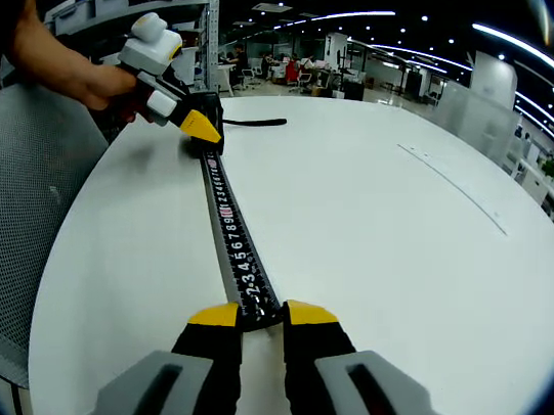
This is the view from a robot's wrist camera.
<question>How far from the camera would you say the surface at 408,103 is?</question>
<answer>It's 4.442 metres away.</answer>
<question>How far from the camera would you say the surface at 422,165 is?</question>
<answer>It's 0.341 metres away.</answer>
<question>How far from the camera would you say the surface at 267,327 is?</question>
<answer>It's 0.117 metres away.</answer>
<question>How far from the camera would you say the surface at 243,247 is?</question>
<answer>It's 0.156 metres away.</answer>
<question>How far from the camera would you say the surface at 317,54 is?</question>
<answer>It's 5.035 metres away.</answer>
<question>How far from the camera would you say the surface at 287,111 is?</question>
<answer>It's 0.504 metres away.</answer>
